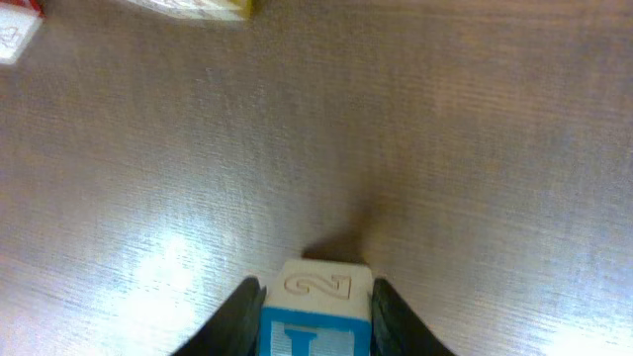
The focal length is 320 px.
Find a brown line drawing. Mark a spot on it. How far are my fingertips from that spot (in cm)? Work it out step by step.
Where the fingertips would meet: at (312, 294), depth ~ 9.5 cm
Brown line drawing: at (304, 280), depth ~ 9.6 cm
Ahead = object depth - fingertip depth = 9.6 - 9.5 = 0.1 cm
Right of the fingertips ~ -0.3 cm
Down from the fingertips ~ -0.4 cm
Total distance = sqrt(ahead**2 + right**2 + down**2) = sqrt(0.1**2 + (-0.3)**2 + (-0.4)**2) = 0.5 cm
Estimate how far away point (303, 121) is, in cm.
11.0
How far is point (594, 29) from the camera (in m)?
0.081
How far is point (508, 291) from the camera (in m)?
0.099
